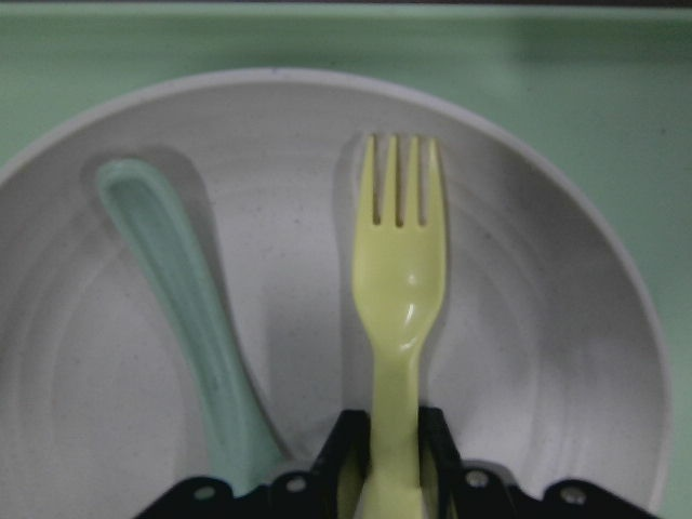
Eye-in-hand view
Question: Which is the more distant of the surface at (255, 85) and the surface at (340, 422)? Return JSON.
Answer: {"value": "surface at (340, 422)"}

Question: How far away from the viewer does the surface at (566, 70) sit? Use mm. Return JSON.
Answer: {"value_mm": 137}

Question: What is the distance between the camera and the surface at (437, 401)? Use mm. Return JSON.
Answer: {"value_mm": 150}

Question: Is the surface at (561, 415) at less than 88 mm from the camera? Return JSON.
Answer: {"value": false}

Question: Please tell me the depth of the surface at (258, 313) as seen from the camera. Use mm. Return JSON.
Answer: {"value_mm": 142}

